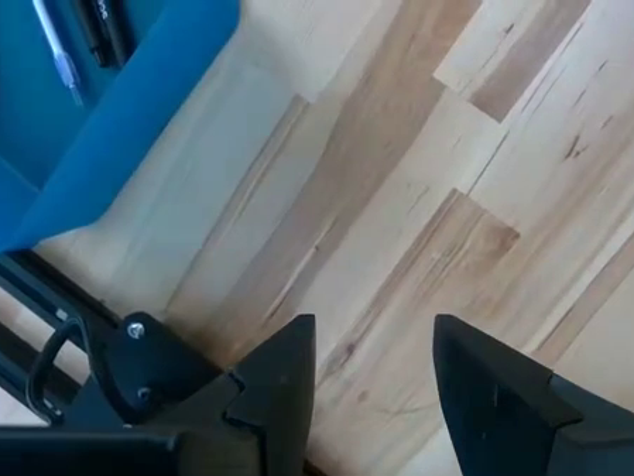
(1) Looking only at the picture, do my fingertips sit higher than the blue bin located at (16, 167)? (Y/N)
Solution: N
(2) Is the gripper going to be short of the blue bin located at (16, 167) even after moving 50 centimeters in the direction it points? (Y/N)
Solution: N
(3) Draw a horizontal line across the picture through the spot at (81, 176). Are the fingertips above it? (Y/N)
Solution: N
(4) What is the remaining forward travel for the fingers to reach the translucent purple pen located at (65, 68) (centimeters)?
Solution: 18.6 centimeters
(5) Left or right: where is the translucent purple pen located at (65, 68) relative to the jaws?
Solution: Left
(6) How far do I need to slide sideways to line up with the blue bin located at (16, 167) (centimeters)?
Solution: Left by 21.3 centimeters
